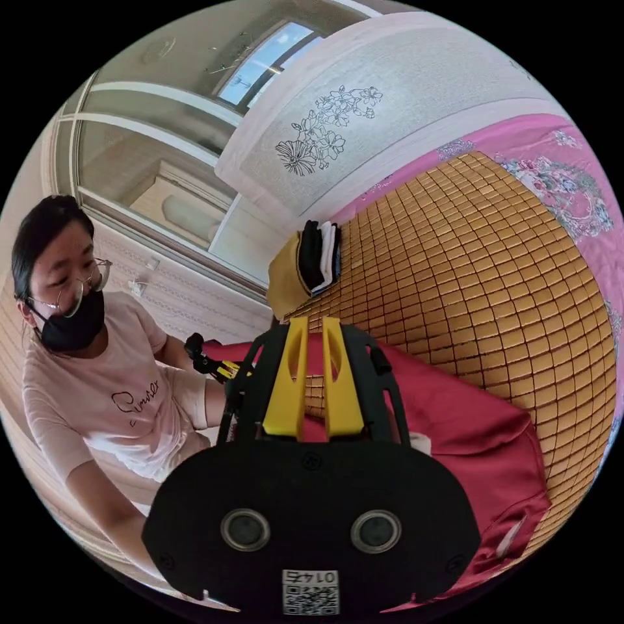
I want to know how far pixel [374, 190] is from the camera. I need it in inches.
21.8 in

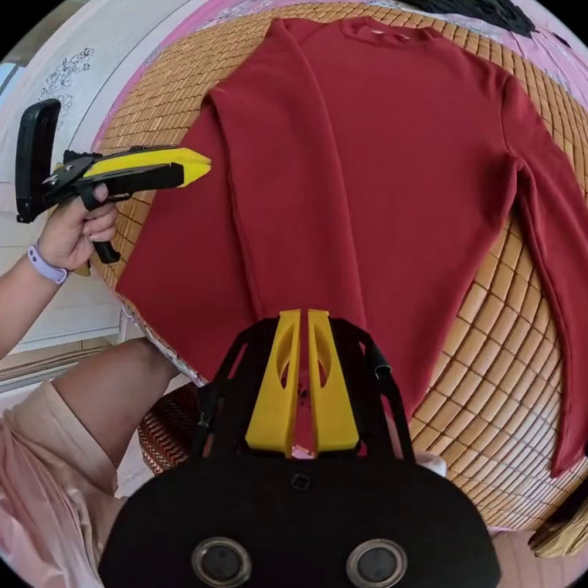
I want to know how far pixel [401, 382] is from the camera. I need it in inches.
7.8 in

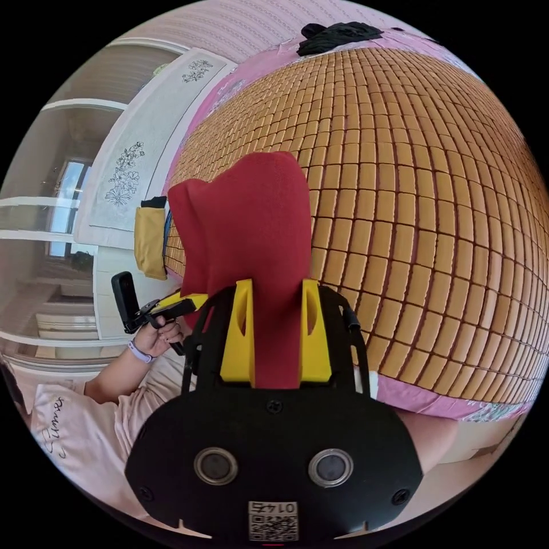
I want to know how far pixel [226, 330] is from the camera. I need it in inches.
3.1 in

